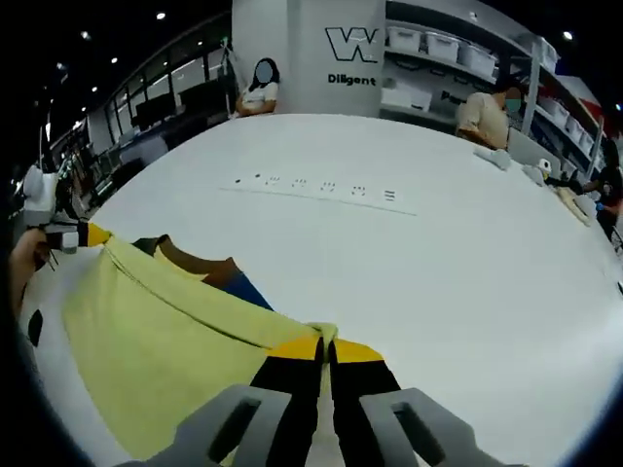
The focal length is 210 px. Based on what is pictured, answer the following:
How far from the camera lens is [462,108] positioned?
1.032m

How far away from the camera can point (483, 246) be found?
193 mm

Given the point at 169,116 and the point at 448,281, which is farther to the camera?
the point at 169,116

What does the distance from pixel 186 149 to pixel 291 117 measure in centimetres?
39.6

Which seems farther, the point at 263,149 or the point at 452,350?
the point at 263,149

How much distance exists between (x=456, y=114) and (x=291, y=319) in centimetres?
261.8

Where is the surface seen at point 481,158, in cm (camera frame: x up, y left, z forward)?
(26.4, -48.8, 45.2)

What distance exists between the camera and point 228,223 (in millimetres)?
224

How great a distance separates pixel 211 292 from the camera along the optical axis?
147 mm

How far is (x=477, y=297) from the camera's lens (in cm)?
14.8

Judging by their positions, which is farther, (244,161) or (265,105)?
(265,105)

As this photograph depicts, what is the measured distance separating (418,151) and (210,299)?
483 millimetres

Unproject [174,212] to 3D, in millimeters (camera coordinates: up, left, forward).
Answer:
(47, 220, 247)

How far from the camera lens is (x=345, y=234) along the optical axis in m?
0.208

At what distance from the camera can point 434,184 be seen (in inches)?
11.51

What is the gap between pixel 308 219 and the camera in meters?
0.225

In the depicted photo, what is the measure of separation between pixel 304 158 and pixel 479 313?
35.2 centimetres

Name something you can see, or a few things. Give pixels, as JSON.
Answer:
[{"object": "yellow garment", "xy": [146, 331]}]
